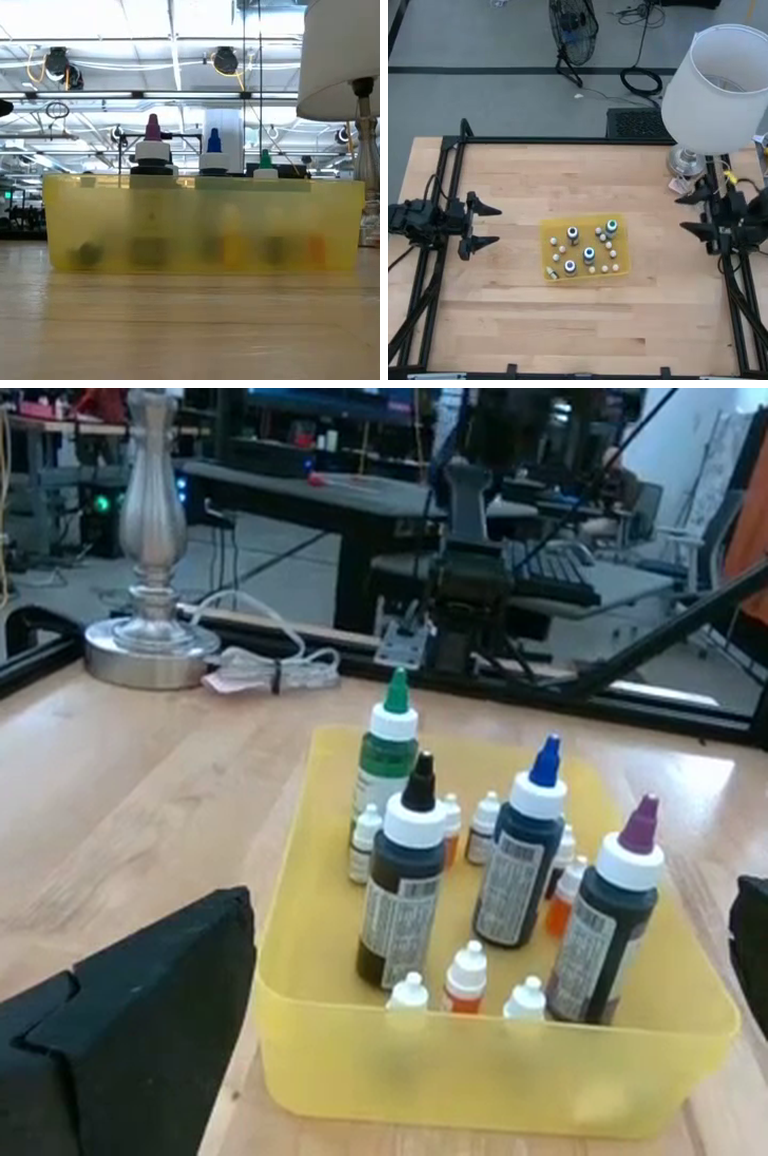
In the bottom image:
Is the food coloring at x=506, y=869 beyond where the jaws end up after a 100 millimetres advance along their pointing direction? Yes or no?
Yes
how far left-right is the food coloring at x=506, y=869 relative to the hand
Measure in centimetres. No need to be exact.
3 centimetres right, roughly.
